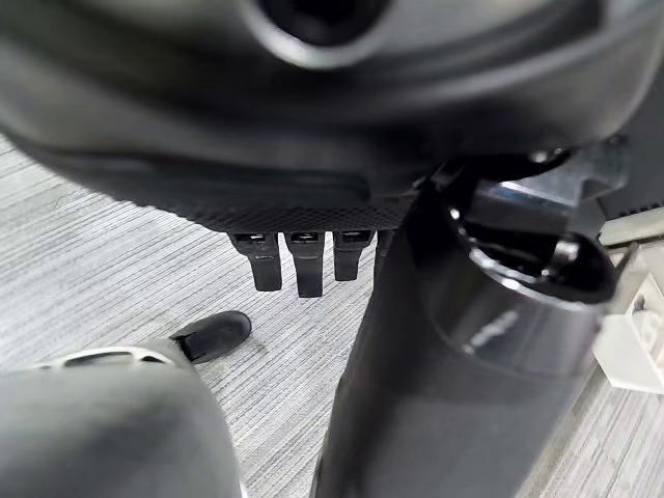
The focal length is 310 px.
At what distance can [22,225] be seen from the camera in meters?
0.495

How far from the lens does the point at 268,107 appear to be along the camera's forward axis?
5.4 centimetres

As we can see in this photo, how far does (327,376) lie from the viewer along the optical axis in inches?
25.68

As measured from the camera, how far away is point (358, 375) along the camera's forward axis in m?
0.091

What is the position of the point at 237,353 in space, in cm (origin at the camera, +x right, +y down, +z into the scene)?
(-20.5, 17.1, 58.9)

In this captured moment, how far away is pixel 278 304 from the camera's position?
62.6 centimetres

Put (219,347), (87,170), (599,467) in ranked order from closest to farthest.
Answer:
(87,170) → (219,347) → (599,467)

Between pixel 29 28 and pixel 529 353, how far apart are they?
9.6 centimetres

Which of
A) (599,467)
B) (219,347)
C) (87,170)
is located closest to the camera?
(87,170)

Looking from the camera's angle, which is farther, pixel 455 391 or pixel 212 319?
pixel 212 319

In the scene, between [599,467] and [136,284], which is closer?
[136,284]

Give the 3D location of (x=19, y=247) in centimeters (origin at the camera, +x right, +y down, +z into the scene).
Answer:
(-51.5, -2.2, 49.2)

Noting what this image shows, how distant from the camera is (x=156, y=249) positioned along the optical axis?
1.836 feet

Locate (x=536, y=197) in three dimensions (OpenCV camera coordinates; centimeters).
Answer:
(3.7, -1.3, 6.2)

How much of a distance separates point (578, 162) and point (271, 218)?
7.1 cm

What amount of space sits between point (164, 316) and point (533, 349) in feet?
2.010

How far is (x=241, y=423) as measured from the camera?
58.0 centimetres

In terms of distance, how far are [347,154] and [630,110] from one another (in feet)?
0.159

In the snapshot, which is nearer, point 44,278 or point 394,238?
point 394,238

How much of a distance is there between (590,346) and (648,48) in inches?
2.01

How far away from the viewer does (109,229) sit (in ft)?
1.765

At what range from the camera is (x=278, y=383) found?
612mm

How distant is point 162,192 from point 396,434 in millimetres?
79
